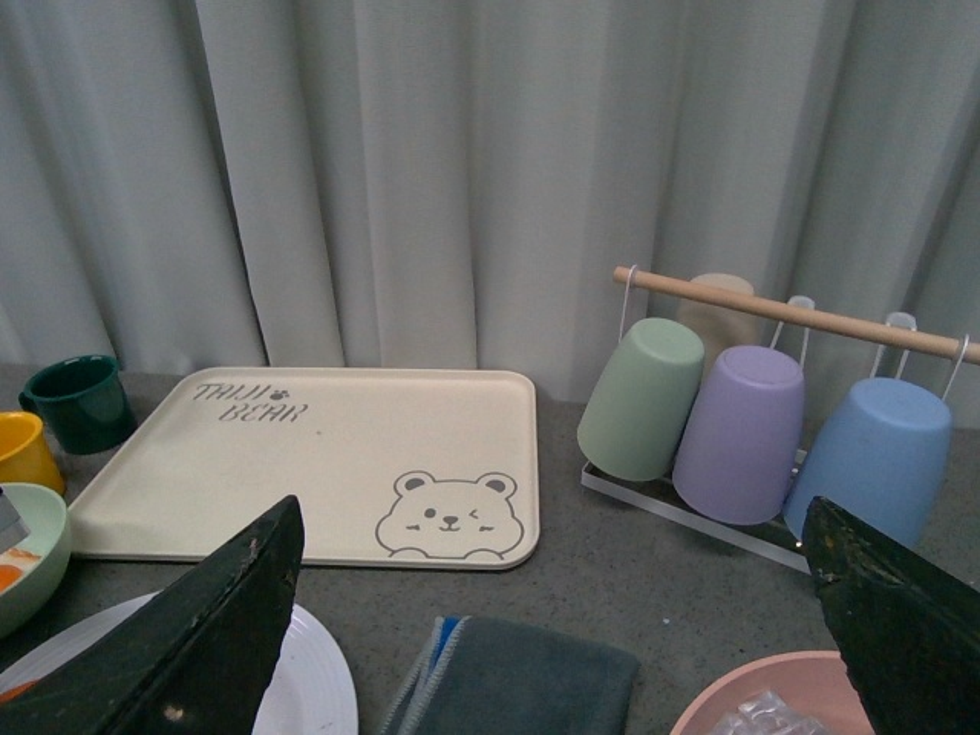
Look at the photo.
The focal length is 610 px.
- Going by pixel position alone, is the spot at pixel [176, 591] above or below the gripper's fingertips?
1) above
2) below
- 2
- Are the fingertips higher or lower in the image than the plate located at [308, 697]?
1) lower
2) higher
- 2
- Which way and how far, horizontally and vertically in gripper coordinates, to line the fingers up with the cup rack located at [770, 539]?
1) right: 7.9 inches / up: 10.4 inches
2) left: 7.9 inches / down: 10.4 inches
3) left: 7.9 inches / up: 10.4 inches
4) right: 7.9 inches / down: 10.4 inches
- 4
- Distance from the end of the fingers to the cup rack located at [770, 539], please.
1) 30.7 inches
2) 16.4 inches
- 2
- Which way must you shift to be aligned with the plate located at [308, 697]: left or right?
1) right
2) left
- 2
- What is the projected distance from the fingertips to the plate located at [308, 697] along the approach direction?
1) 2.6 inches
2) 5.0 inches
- 2
